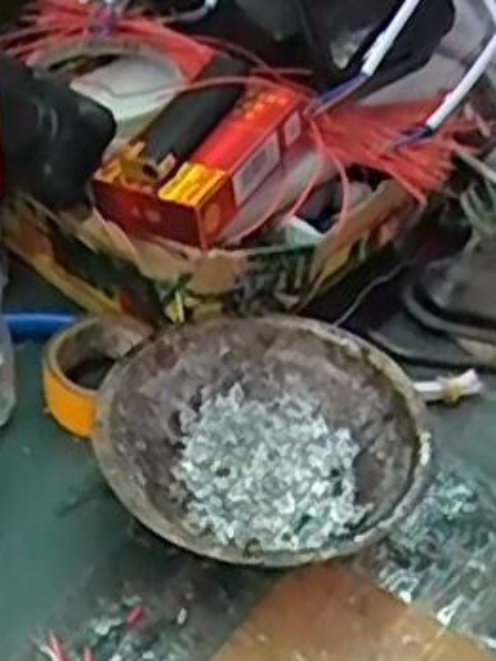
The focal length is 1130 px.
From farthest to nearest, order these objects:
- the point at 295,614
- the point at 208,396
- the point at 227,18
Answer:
the point at 227,18 → the point at 208,396 → the point at 295,614

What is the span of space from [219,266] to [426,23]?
15.6 centimetres

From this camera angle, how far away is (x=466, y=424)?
502mm

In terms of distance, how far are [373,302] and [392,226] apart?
3.8 cm

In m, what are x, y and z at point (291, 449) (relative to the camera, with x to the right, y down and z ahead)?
(0.018, 0.049, 0.466)

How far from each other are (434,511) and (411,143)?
16.1cm

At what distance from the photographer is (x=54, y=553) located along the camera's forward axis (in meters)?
0.43

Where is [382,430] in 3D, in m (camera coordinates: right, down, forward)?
(0.055, 0.040, 0.463)

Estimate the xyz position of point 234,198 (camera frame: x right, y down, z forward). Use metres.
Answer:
(-0.006, -0.056, 0.475)

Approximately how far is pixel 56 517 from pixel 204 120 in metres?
0.18

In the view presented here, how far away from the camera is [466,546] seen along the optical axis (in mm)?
451

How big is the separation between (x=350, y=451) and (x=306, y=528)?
0.04 m

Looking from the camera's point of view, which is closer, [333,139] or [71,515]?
[71,515]

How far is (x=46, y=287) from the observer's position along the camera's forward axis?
54.7 centimetres

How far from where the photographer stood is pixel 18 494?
0.45 metres

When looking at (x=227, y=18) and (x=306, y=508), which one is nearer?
(x=306, y=508)

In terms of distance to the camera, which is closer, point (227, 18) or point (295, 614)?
point (295, 614)

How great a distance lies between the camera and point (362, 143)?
0.51 metres

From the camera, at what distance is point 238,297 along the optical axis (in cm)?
48.4

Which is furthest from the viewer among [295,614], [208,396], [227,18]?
[227,18]

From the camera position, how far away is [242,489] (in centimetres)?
45.2

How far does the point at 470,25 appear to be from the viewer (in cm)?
58.3

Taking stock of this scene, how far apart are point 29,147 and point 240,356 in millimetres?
128
